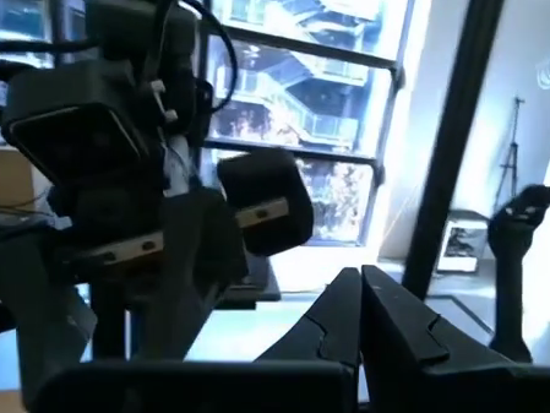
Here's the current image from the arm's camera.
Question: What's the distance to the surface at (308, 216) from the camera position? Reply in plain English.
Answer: Approximately 0.233 m.

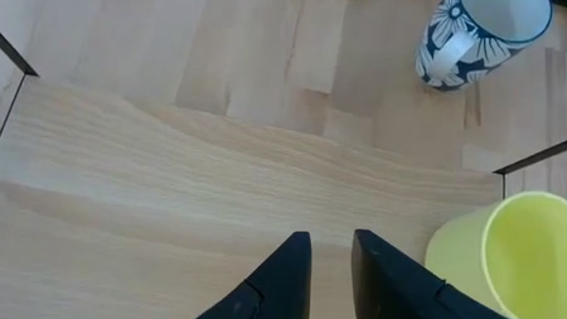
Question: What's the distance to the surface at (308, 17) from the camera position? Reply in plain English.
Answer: Approximately 0.425 m.

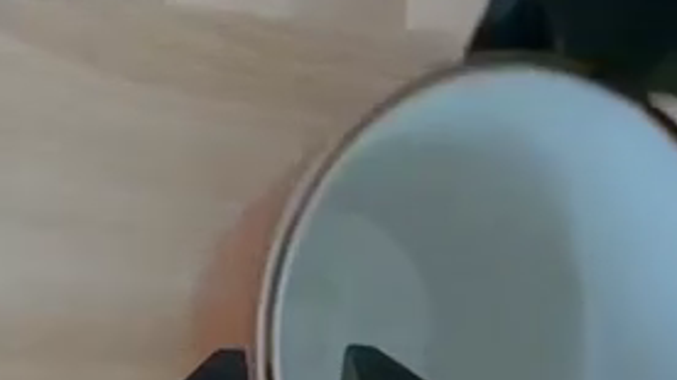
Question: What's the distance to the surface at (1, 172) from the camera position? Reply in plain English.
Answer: Approximately 0.220 m.

